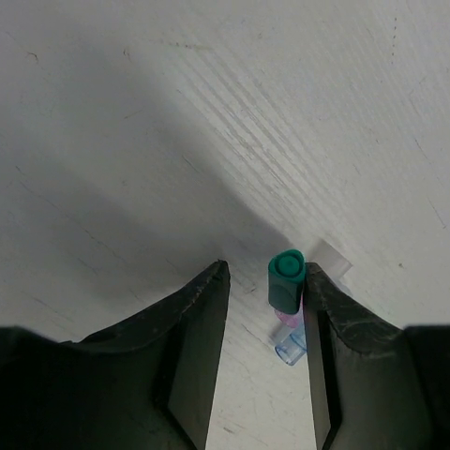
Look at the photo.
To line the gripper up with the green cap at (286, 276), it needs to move 0.9 cm to the right.
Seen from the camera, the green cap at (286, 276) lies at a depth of 13.5 cm.
